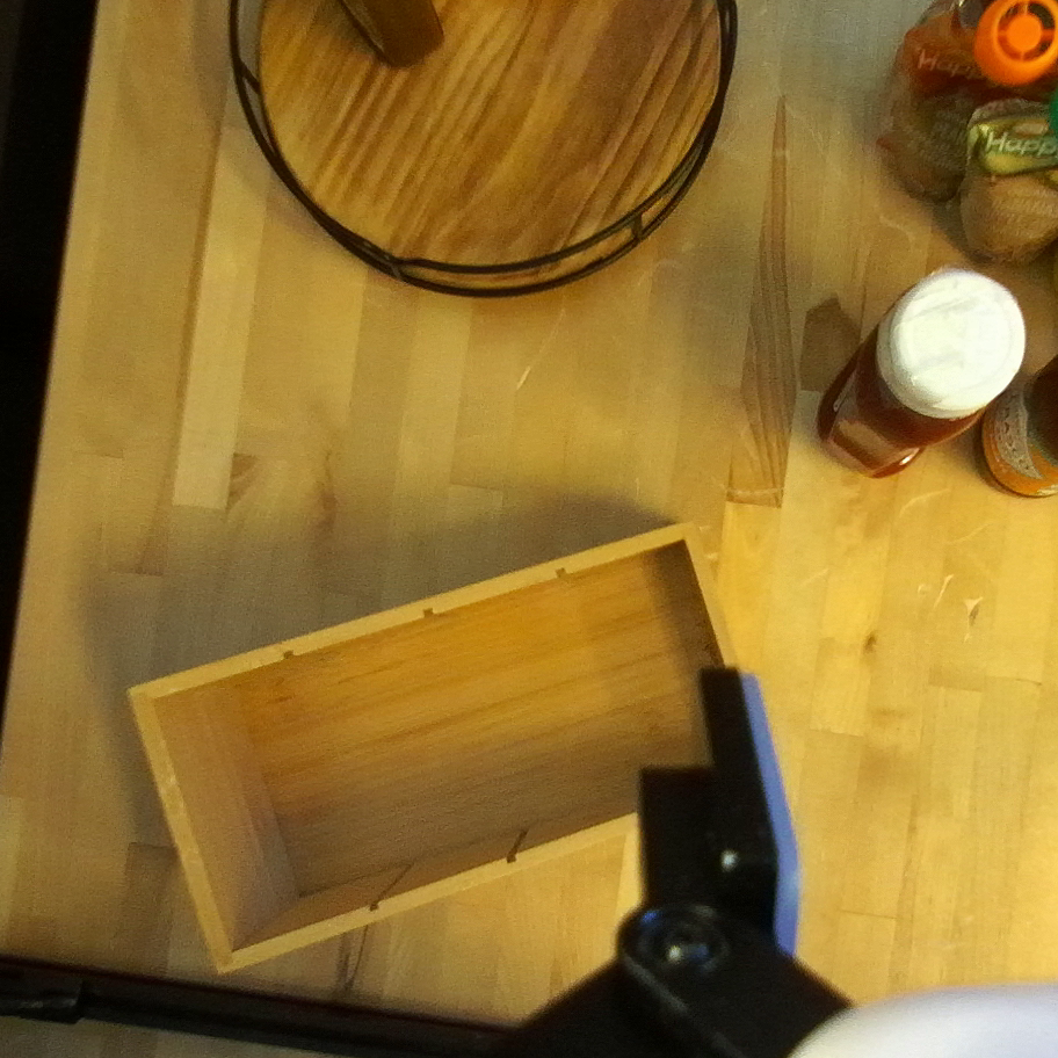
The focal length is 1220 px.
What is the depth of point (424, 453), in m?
0.622
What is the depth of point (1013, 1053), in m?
0.076
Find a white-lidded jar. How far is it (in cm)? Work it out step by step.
Pixel: (934, 364)
Edges: (875, 330), (972, 422)
Apparent size = √((972 − 875)² + (422 − 330)²) = 134 px
Actual size ≈ 5.2 cm
Distance from the camera = focal length × actual size / apparent size = 1220 × 5.2 / 134 = 47.3 cm
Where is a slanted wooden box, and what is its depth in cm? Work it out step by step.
Pixel: (392, 755)
Edges: (172, 832), (726, 656)
Apparent size = √((726 − 172)² + (832 − 656)²) = 581 px
Actual size ≈ 26.4 cm
Distance from the camera = focal length × actual size / apparent size = 1220 × 26.4 / 581 = 55.4 cm
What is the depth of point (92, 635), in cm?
62.8
